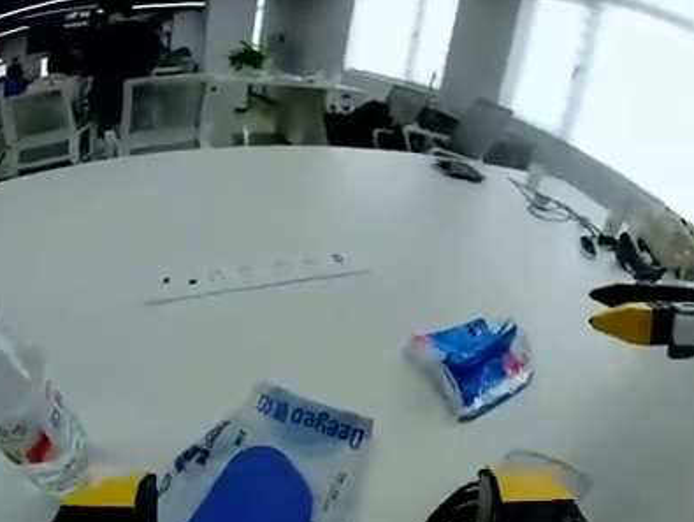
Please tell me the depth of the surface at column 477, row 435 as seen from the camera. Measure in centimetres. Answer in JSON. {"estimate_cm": 30.3}
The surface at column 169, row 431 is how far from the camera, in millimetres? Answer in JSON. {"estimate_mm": 245}
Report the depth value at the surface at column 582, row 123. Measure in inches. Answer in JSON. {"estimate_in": 76.8}
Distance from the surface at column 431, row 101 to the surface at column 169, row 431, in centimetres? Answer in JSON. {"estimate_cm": 306.2}
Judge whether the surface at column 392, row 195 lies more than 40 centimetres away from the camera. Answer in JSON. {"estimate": true}
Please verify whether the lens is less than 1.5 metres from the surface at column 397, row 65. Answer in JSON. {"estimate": false}
